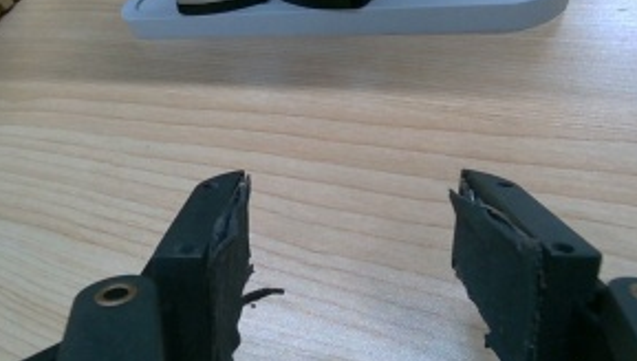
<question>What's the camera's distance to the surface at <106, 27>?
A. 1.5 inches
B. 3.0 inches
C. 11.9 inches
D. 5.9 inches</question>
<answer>C</answer>
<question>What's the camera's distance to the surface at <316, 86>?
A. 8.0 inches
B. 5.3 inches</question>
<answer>A</answer>
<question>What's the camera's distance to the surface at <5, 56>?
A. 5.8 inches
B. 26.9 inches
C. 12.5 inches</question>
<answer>C</answer>
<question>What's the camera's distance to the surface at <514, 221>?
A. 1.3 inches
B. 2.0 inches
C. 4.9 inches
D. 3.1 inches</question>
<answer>D</answer>
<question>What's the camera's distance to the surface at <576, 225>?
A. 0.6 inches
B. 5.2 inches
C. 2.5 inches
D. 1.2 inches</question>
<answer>B</answer>
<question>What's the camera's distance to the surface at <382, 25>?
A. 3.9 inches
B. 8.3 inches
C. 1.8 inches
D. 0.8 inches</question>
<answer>B</answer>
